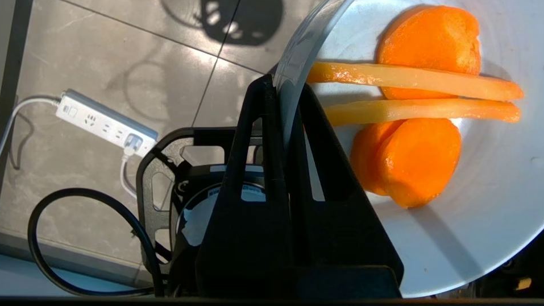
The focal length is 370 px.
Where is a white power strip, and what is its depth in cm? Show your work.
Pixel: (81, 111)
Edges: (99, 136), (113, 110)
Apparent size = √((113 - 99)² + (136 - 110)²) = 30 px
Physical size ≈ 6.2 cm
Depth = focal length × physical size / apparent size = 370 × 6.2 / 30 = 76.5 cm
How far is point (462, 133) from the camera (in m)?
0.235
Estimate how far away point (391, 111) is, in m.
0.195
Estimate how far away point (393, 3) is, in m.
0.199
